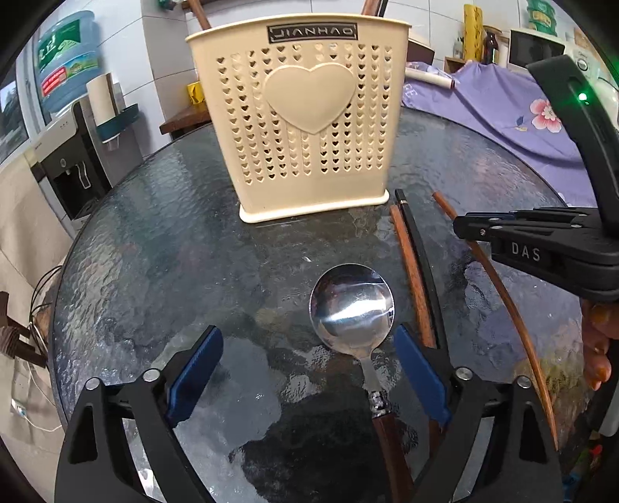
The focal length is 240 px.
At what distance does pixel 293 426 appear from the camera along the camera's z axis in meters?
0.097

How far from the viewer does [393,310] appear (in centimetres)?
12.0

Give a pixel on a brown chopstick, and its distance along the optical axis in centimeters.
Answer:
(410,271), 14.5 centimeters

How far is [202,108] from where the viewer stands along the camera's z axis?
67.0cm

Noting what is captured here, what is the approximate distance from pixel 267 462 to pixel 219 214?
202mm

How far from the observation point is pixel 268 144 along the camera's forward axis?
147 mm

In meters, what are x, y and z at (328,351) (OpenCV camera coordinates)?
(0.010, 0.049, 0.123)

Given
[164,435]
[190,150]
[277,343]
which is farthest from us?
[190,150]

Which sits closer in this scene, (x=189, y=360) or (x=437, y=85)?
(x=189, y=360)

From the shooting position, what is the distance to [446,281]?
0.473 ft

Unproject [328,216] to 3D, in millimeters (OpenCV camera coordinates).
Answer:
(16, -37, 195)

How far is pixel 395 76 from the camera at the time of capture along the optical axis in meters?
0.113

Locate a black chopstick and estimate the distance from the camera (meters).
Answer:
[420, 251], 0.155 meters

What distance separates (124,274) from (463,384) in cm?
25.1

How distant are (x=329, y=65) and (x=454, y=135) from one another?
370mm

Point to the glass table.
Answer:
[163, 247]

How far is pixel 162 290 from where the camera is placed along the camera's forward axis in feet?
0.515

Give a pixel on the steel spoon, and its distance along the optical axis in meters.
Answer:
(352, 305), 0.115 meters

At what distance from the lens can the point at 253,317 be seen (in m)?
0.139

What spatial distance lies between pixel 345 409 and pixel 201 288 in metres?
0.123

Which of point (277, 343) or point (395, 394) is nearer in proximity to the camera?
point (395, 394)
